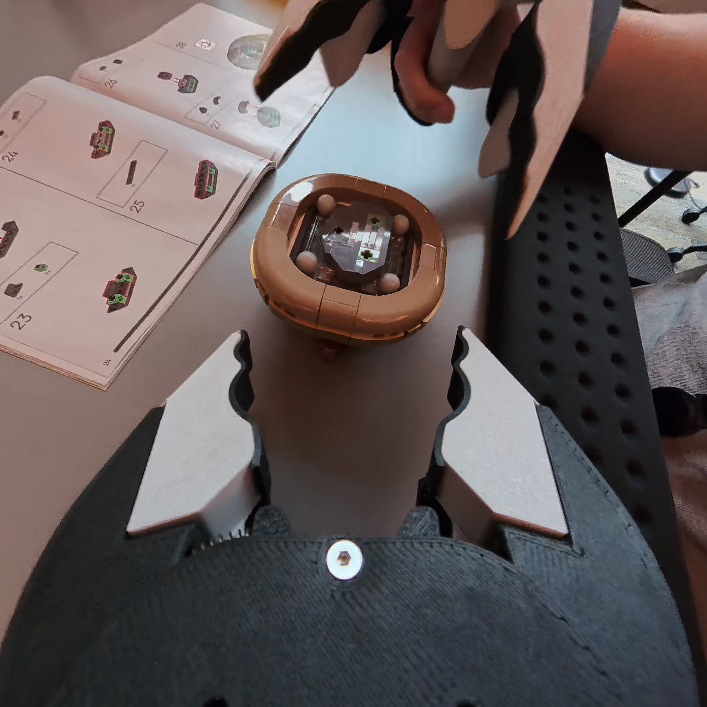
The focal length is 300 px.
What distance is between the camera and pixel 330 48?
14.5 cm

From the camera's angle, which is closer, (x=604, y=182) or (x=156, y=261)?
(x=156, y=261)

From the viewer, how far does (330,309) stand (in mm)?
127

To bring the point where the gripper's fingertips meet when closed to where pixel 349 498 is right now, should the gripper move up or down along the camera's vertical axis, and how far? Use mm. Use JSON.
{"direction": "down", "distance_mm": 86}

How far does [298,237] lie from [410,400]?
107 millimetres

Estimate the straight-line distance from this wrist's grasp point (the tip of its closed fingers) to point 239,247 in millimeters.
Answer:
104

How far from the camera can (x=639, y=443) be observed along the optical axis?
0.16m

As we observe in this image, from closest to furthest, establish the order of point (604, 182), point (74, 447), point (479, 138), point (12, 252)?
point (74, 447) < point (12, 252) < point (604, 182) < point (479, 138)

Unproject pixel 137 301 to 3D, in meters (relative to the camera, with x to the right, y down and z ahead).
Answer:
(-0.124, -0.030, 0.171)

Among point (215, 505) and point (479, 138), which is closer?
point (215, 505)

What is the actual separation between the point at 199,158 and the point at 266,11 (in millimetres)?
265

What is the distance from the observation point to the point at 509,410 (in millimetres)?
85

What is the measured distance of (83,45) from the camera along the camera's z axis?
257mm

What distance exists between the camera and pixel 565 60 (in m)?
0.12

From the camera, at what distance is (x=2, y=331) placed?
15.3 centimetres

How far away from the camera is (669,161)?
0.27m

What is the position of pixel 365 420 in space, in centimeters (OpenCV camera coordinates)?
(0.7, 3.7, 16.4)

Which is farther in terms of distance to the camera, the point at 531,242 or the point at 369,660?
the point at 531,242

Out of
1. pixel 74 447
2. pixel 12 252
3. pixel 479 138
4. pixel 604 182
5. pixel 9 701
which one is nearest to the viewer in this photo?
pixel 9 701

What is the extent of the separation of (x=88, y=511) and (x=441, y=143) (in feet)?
1.14

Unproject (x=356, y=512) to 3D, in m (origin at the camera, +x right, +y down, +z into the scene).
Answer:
(0.002, 0.078, 0.145)

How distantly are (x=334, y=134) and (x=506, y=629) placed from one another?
1.057 ft

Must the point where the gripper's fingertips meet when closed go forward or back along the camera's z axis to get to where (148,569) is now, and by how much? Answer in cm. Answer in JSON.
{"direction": "back", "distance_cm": 10.0}

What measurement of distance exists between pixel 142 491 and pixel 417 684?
2.44 inches

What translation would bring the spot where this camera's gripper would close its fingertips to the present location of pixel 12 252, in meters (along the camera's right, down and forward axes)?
(-0.196, -0.044, 0.018)

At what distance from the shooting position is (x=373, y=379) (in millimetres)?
175

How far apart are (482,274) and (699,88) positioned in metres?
0.22
